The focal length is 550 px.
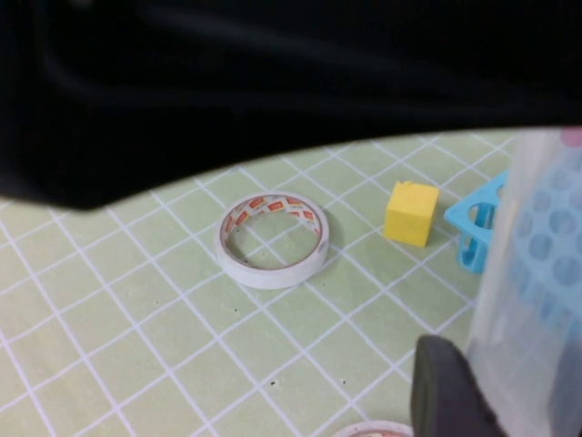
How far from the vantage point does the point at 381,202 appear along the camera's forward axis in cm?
50.3

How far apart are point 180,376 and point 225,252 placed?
104mm

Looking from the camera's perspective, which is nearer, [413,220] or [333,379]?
[333,379]

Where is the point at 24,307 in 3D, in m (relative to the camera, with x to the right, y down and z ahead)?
(-0.204, 0.064, 0.435)

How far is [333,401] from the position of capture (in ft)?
1.214

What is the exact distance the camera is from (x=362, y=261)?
1.488ft

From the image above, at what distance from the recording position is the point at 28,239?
0.486 meters

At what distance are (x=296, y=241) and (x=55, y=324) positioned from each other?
0.661 feet

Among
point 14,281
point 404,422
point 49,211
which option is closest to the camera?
point 404,422

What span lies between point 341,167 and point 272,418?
26.4 centimetres

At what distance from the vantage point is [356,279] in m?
0.441

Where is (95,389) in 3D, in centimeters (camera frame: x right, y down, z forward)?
(-13.1, 11.3, 38.4)

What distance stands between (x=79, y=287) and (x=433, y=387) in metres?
0.404

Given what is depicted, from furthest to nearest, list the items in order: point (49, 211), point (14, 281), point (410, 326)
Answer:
point (49, 211) > point (14, 281) > point (410, 326)

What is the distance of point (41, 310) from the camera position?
432 mm

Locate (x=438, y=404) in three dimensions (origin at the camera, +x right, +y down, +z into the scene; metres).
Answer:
(0.024, 0.028, 0.085)

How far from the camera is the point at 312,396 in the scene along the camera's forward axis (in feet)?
1.224

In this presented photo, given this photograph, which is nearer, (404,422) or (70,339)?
(404,422)

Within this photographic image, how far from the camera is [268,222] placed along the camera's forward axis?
0.490 meters

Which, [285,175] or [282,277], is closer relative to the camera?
[282,277]

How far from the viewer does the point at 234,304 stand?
0.428 meters

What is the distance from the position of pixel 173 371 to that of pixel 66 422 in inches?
2.94

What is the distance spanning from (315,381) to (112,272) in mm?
193
